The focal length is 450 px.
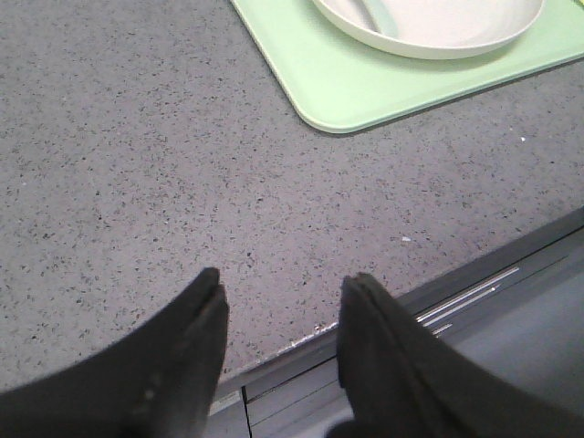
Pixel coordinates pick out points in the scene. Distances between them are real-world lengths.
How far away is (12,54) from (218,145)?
19.5cm

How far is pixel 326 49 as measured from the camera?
38.5 cm

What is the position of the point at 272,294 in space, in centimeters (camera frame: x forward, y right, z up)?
(26.9, -1.2, -5.7)

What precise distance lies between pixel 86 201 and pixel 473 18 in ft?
1.197

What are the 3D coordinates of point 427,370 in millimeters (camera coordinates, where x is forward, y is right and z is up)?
(74, 22, -28)

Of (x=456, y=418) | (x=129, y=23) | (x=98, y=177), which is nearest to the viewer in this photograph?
(x=456, y=418)

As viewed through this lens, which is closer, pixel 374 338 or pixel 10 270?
pixel 374 338

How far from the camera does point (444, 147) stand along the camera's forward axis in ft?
1.109

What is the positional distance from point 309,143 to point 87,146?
160 mm

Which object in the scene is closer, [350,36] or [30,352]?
[30,352]

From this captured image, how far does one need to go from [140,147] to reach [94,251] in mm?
84

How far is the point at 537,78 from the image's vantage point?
382mm

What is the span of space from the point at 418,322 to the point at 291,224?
20.7 centimetres

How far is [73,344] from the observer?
0.815 feet

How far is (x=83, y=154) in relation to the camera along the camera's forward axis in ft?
1.041

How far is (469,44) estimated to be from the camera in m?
0.395

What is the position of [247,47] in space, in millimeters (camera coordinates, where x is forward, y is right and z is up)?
(386, -39, 130)

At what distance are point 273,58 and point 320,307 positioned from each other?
0.214 meters

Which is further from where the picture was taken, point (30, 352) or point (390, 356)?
point (30, 352)

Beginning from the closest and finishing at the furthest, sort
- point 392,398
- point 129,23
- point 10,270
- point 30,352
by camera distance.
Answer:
point 392,398, point 30,352, point 10,270, point 129,23

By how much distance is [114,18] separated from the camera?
397mm

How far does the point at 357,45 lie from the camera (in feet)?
1.277

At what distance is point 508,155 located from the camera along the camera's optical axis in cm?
33.7
